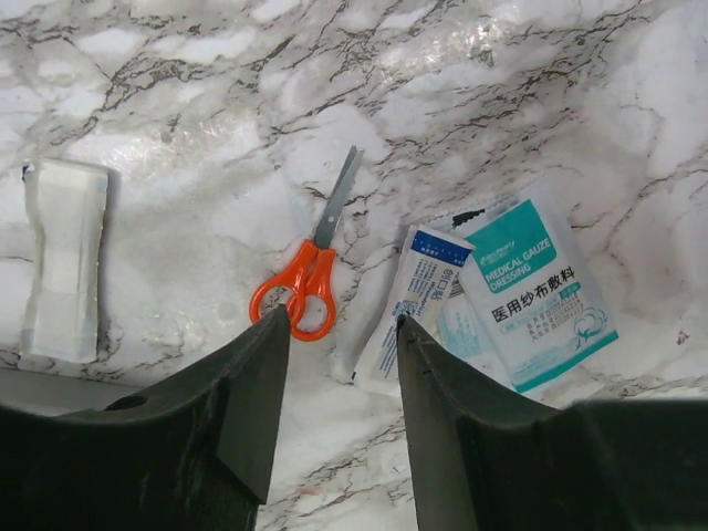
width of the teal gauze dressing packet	5.7 centimetres.
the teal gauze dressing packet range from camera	20.7 centimetres.
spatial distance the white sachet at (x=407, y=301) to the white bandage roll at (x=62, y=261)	14.5 centimetres.
